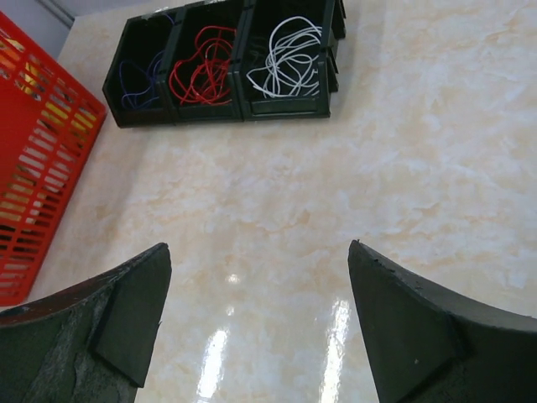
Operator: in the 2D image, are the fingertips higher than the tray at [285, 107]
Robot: no
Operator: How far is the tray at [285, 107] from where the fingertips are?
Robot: 12.2in
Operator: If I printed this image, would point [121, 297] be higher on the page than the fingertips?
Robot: no
